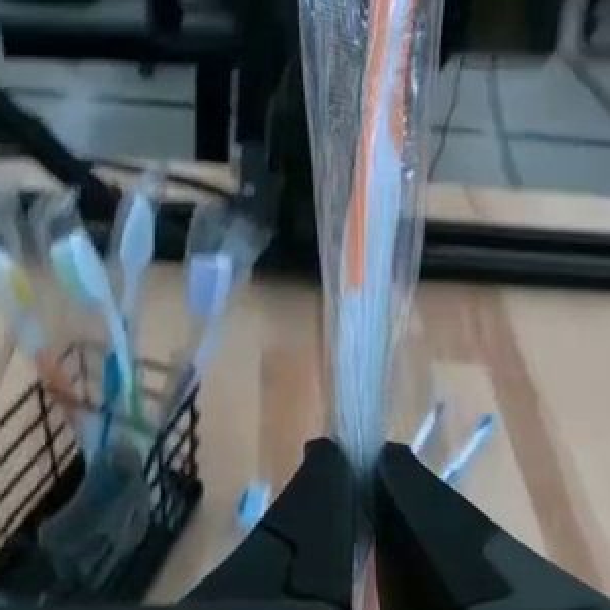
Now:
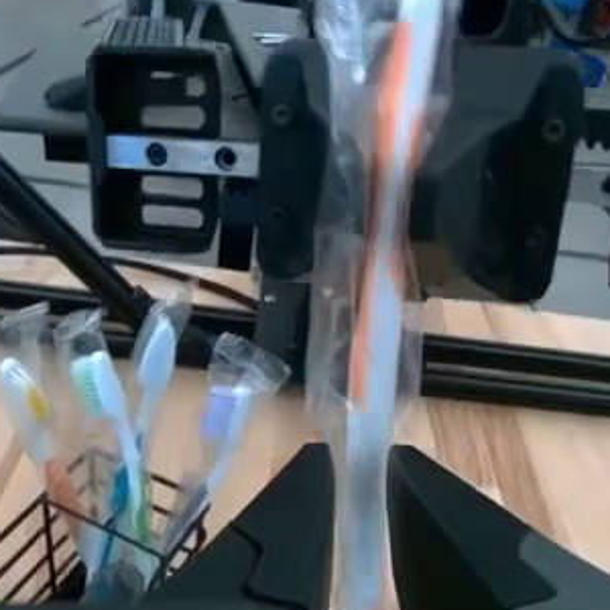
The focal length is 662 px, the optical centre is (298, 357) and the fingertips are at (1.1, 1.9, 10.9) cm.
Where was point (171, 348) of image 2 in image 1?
[150, 225]
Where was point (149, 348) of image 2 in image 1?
[128, 225]
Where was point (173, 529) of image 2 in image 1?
[166, 410]
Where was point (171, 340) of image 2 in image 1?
[149, 217]
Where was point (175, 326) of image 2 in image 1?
[151, 203]
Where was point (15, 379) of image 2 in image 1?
out of view
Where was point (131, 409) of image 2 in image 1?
[114, 291]
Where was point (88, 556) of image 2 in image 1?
[86, 440]
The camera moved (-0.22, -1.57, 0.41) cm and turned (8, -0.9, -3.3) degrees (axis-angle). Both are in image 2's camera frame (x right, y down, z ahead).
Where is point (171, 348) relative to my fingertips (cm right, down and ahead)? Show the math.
Same point in image 1: (150, 225)
Lens distortion: small
With the camera's turn undone = (150, 225) rotated by (-8, 0.9, 3.3) degrees = (169, 312)
Shift in y = 312 - 348 = -36 px
Pixels from centre = 312 - 357 = -45 px
Depth = (focal length * move down - pixels from centre * move ahead) / shift = (662 * (-1.57) - (-45) * 0.41) / (-36) = (-1039.34 - (-18.45)) / (-36) = -1020.89 / (-36) = 28.4 cm
Right of the camera = (x - centre x) * depth / focal length = (171 - 298) * 28.4 / 662 = -5.4 cm
Down from the camera = (y - centre y) * depth / focal length = (348 - 357) * 28.4 / 662 = -0.4 cm
Offset = (right, down, depth) - fingertips = (-5.4, -0.4, 28.4) - (1.1, 1.9, 10.9) = (-6.5, -2.3, 17.5) cm
If I closed now, would that point be between the fingertips? no
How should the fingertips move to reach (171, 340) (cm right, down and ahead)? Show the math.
Same point in image 1: (149, 217)
Lens distortion: small
With the camera's turn undone = (149, 217) rotated by (-8, 0.9, 3.3) degrees = (168, 304)
Shift in y = 304 - 340 = -36 px
Pixels from centre = 304 - 357 = -53 px
Depth = (focal length * move down - pixels from centre * move ahead) / shift = (662 * (-1.57) - (-53) * 0.41) / (-36) = (-1039.34 - (-21.73)) / (-36) = -1017.61 / (-36) = 28.3 cm
Right of the camera = (x - centre x) * depth / focal length = (171 - 298) * 28.3 / 662 = -5.4 cm
Down from the camera = (y - centre y) * depth / focal length = (340 - 357) * 28.3 / 662 = -0.7 cm
Offset = (right, down, depth) - fingertips = (-5.4, -0.7, 28.3) - (1.1, 1.9, 10.9) = (-6.5, -2.6, 17.4) cm
If I closed now, would that point be between the fingertips? no
